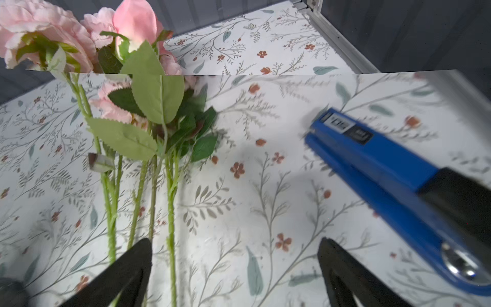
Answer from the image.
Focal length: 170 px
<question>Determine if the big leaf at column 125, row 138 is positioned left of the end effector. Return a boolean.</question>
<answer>True</answer>
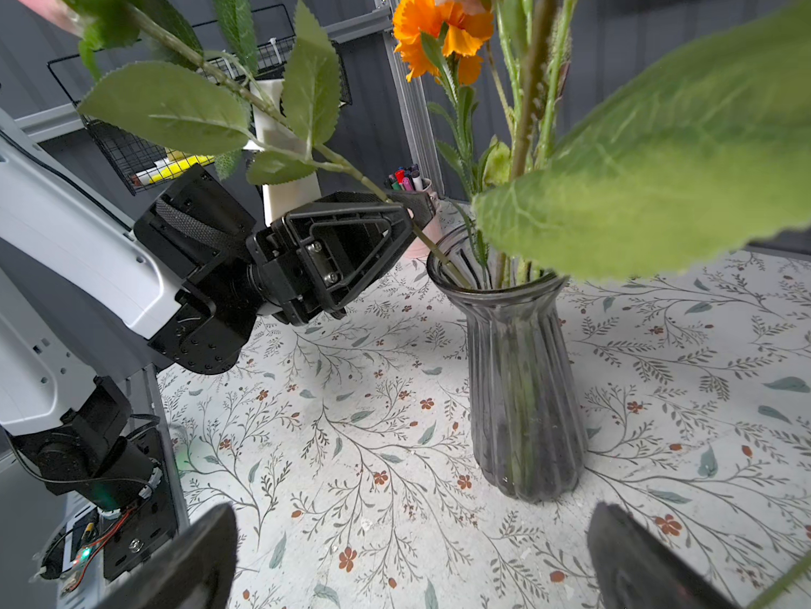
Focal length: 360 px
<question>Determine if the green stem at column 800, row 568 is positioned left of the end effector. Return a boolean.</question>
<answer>False</answer>
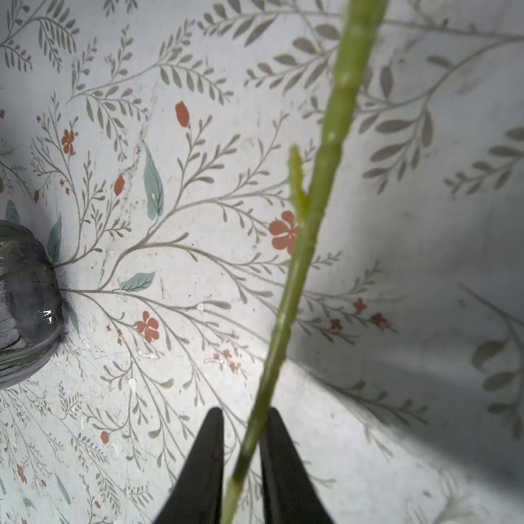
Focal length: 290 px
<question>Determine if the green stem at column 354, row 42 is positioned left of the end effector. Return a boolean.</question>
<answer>False</answer>
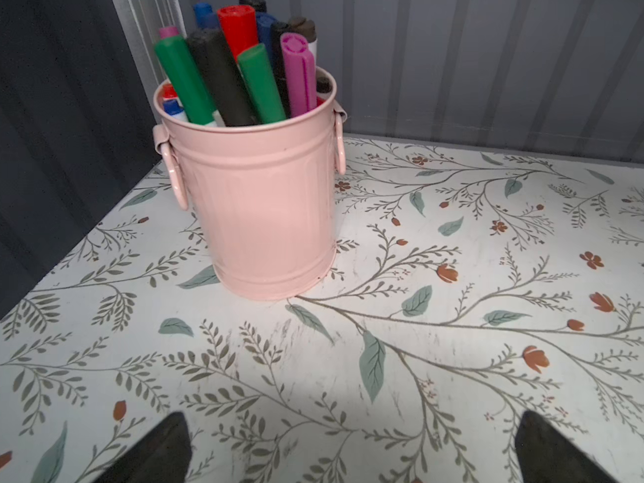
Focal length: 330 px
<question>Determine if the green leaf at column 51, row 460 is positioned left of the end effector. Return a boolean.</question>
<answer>True</answer>
